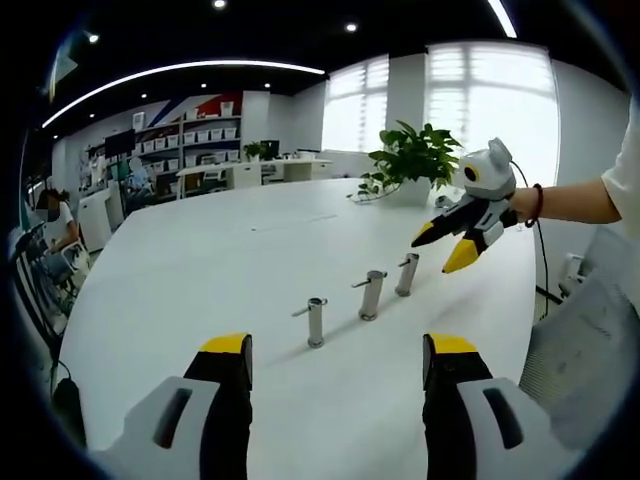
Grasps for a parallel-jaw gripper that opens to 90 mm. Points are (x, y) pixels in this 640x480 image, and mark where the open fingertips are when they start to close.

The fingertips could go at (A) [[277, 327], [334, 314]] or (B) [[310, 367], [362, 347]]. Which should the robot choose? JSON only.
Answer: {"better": "A", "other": "misses"}

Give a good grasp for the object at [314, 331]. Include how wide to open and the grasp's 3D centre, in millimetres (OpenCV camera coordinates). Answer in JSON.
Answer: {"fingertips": [[284, 326], [332, 322]], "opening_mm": 50, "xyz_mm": [-26, 82, 203]}

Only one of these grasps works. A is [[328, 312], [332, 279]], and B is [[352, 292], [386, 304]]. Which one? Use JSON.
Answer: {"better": "B", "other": "misses"}

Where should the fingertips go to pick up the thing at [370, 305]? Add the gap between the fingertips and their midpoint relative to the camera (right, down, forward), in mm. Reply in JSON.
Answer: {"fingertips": [[333, 302], [398, 291]], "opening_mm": 86, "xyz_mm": [40, 64, 248]}

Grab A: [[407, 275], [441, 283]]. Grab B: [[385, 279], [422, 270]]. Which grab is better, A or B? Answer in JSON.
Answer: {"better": "B", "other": "finger_hits_object"}

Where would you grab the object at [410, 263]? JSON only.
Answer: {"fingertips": [[390, 269], [423, 280]]}

